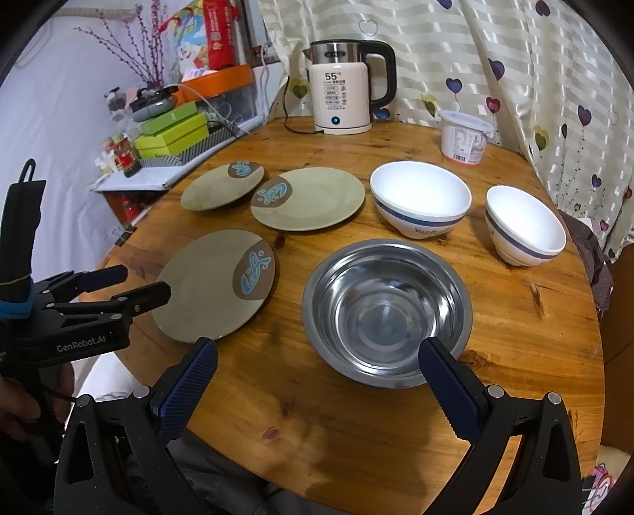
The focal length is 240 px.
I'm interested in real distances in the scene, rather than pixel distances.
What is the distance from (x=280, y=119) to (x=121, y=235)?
0.580 metres

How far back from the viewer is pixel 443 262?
188 mm

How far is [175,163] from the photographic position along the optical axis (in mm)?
528

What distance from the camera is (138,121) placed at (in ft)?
1.524

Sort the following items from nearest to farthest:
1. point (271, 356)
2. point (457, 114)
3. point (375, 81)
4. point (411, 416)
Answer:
point (411, 416) < point (271, 356) < point (457, 114) < point (375, 81)

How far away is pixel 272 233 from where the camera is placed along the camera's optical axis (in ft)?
0.965

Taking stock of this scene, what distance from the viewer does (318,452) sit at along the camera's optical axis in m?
0.139

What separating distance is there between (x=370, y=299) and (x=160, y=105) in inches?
28.47

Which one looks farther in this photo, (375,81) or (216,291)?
(375,81)

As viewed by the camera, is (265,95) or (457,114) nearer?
(457,114)

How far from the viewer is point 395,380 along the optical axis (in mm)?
132

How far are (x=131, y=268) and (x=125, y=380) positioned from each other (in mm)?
178

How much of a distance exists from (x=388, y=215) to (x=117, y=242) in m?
0.462

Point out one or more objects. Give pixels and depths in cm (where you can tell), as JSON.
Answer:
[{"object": "heart-patterned curtain", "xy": [535, 60]}, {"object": "white lidded tub", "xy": [466, 137], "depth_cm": 33.4}, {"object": "steel bowl", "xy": [386, 309], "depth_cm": 20.5}, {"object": "smaller bowl", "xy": [525, 224]}, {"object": "larger bowl", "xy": [420, 198], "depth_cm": 25.9}]

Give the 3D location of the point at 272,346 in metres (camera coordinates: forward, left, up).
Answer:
(0.200, 0.037, -0.066)

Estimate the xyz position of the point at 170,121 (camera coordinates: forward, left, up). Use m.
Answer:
(0.485, 0.397, 0.401)

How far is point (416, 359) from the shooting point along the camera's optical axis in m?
0.173

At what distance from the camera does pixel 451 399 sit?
0.069 meters
